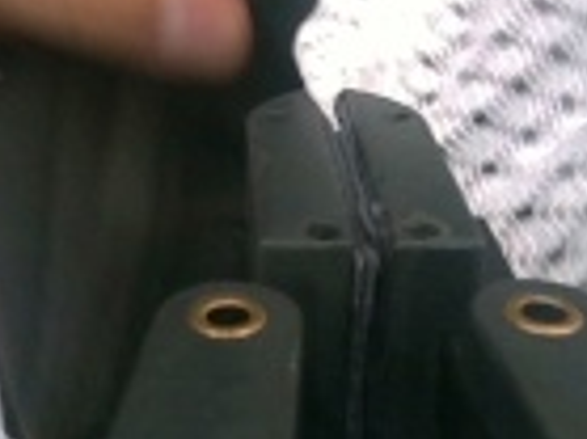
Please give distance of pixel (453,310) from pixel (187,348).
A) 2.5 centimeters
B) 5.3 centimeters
A)

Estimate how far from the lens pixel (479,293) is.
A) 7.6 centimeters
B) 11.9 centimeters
A)

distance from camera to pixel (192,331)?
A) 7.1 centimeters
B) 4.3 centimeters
A)

